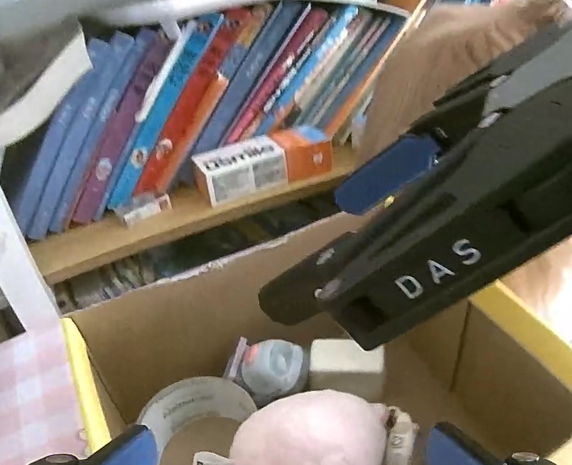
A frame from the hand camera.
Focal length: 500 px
**What's the distance from my viewpoint to the surface at (x=425, y=138)? Give it in metres. Format: JSON**
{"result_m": 0.200}

**What's the distance from my viewpoint to the surface at (x=470, y=202)? Give it in metres. Format: JSON**
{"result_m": 0.096}

**What's the distance from my viewpoint to the surface at (x=482, y=285)? Give it in metres. Format: JSON**
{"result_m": 0.102}

**What's the distance from my viewpoint to the surface at (x=368, y=67)? Give it in metres. Format: JSON**
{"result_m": 0.569}

**What's the distance from my viewpoint to the surface at (x=118, y=390)? Give it in metres. Format: JSON**
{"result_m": 0.318}

**What's the distance from my viewpoint to the surface at (x=566, y=224)? Give it in metres. Format: JSON**
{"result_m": 0.089}

